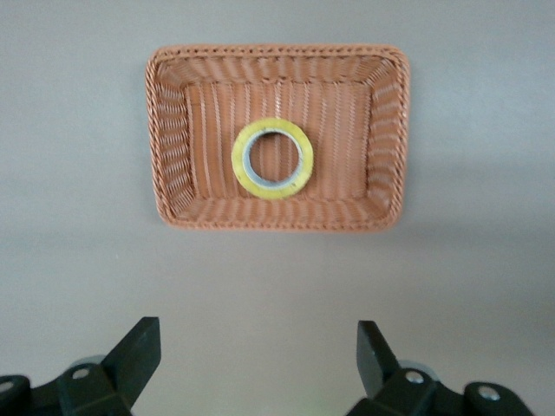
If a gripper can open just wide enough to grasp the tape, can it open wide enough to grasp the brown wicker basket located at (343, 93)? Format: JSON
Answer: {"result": "no"}
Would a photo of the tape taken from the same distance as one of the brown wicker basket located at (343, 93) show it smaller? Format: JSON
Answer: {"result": "yes"}
